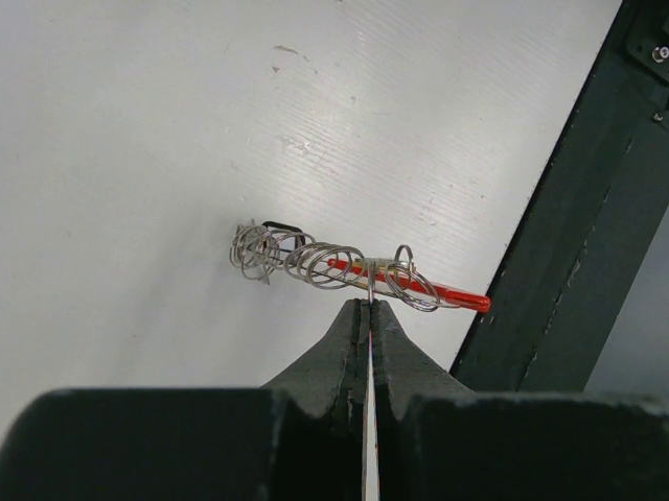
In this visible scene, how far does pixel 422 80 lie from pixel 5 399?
0.385 m

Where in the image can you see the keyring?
(412, 287)

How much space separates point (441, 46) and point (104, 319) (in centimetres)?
33.1

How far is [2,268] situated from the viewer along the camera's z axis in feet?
1.077

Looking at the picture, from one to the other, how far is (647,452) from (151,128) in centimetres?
35.5

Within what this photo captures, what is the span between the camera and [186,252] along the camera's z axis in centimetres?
34.4

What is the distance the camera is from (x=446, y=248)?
0.373 m

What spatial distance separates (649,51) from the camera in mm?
381

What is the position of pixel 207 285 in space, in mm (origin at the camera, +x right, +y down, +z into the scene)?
(-94, 26, 348)

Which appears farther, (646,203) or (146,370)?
(646,203)

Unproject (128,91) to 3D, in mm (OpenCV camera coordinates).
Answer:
(-143, -111, 330)

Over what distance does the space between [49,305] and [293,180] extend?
19.2cm

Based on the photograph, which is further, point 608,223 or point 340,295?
point 608,223

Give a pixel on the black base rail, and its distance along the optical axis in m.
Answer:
(596, 209), 0.393 m

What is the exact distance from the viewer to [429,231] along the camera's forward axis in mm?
370

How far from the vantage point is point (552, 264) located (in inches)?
15.38

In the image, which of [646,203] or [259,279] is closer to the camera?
[259,279]

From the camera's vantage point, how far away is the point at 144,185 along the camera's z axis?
336 millimetres

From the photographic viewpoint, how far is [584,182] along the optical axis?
15.29 inches
